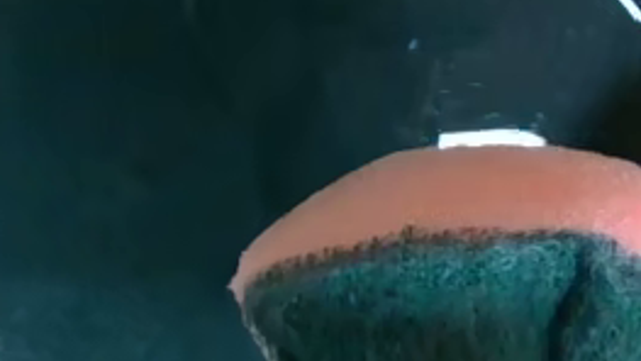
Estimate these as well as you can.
camera-to-point (x=30, y=286) distance: 24.1 cm.
point (x=220, y=330) or point (x=481, y=296) in front: Point (x=481, y=296).
3D distance between point (x=30, y=286) and point (x=52, y=245): 1.4 cm.
point (x=254, y=208) depth estimate: 23.3 cm.
est. distance point (x=254, y=208) to point (x=481, y=296): 16.2 cm.
distance from camera to point (x=361, y=157): 22.9 cm.
point (x=52, y=245) camera distance: 23.8 cm.
point (x=361, y=81) range from camera: 22.5 cm.
